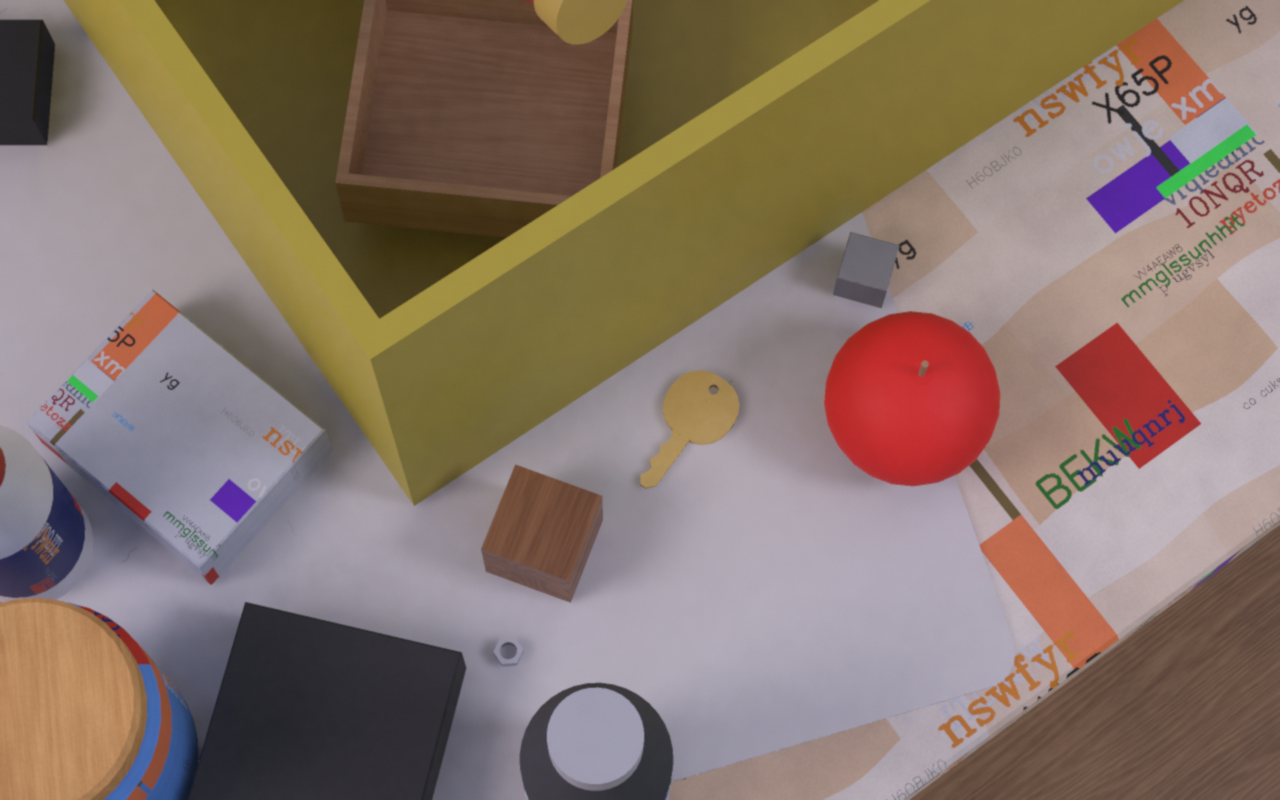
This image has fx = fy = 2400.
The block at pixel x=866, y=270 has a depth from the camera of 91.7 cm.
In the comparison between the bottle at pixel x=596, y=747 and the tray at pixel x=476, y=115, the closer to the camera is the bottle.
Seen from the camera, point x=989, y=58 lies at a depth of 87.9 cm.
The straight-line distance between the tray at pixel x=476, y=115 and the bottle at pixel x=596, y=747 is 28.8 cm.
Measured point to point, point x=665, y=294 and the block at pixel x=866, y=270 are 8.7 cm apart.
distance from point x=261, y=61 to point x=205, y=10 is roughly 3.3 cm
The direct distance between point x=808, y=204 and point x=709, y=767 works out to 21.1 cm.
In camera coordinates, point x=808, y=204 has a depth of 89.3 cm.
